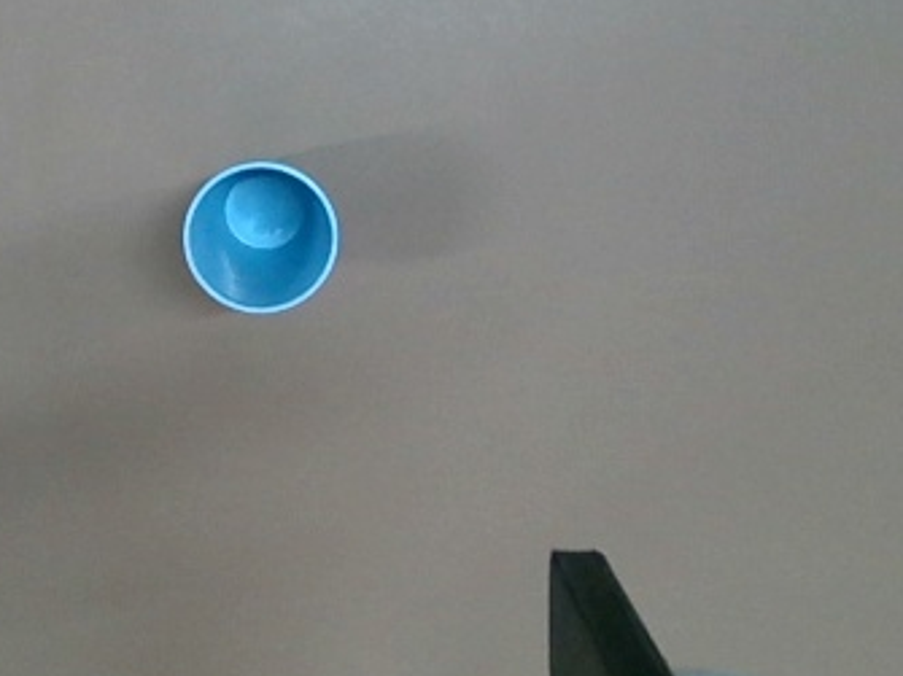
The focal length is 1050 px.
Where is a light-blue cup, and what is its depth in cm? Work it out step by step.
Position in the image: (260, 227)
Edges: (184, 238), (338, 238)
Apparent span = 338 − 184 = 154 px
Real span ≈ 8.9 cm
Depth = focal length × real span / apparent span = 1050 × 8.9 / 154 = 60.7 cm
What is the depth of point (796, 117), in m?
0.632
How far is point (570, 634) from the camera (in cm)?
14.2
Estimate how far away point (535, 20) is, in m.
0.626
